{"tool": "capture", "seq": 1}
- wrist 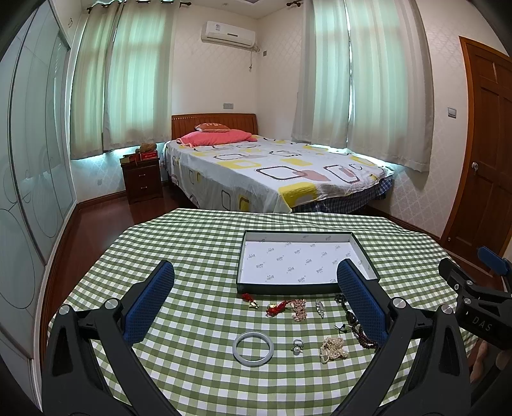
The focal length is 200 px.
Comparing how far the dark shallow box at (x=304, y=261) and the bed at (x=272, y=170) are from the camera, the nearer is the dark shallow box.
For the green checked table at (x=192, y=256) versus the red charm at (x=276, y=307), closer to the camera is the red charm.
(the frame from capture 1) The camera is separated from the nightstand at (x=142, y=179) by 1894 mm.
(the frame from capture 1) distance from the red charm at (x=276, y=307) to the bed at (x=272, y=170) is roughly 789 mm
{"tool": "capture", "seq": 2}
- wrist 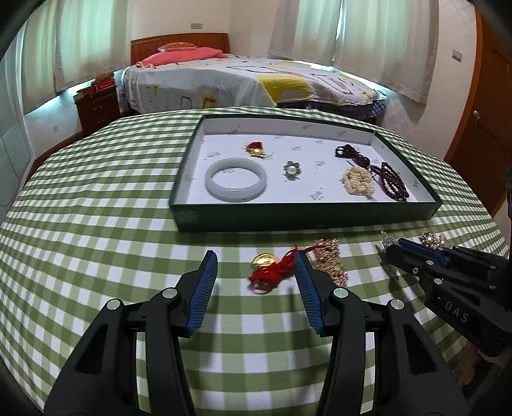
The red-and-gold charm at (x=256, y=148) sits 260 mm from the camera.
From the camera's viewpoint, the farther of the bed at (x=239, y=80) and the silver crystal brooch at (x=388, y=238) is the bed.
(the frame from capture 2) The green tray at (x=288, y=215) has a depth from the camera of 157 mm.
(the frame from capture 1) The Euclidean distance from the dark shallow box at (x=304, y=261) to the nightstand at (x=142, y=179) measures 2017 mm.
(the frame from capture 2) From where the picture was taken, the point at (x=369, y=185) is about 211 mm away.
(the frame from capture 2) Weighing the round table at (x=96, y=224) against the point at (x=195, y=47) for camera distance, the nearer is the round table at (x=96, y=224).
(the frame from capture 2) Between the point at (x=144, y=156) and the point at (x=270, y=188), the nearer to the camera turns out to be the point at (x=270, y=188).
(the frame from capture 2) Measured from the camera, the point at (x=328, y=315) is 66 mm away.
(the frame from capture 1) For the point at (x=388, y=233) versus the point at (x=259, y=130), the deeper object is the point at (x=259, y=130).
